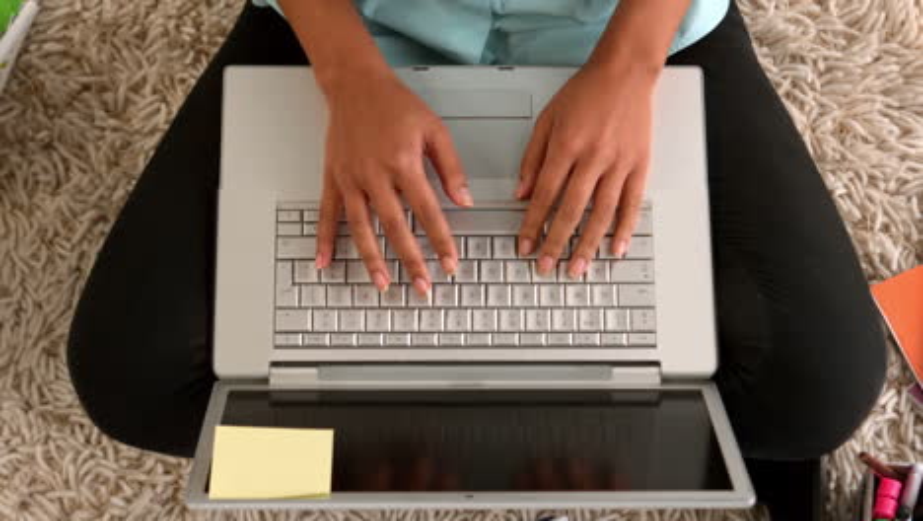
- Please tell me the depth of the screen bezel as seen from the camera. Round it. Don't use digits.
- ninety-seven centimetres
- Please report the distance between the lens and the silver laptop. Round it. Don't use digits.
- one hundred five centimetres
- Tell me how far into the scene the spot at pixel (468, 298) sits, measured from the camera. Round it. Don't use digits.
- one hundred five centimetres
